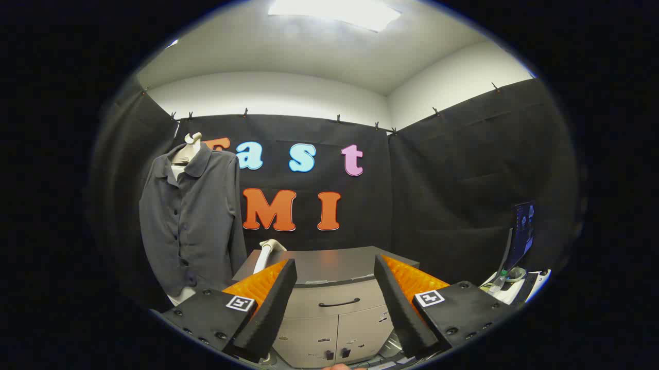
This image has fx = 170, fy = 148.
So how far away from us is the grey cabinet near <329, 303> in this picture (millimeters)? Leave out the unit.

374

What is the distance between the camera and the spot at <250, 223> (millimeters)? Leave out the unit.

1075

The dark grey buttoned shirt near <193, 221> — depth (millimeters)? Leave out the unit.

389

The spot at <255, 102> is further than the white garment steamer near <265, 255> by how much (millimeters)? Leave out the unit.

1211

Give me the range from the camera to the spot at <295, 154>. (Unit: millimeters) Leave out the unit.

1269

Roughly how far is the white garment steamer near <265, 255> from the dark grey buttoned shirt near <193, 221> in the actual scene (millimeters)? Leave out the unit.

273

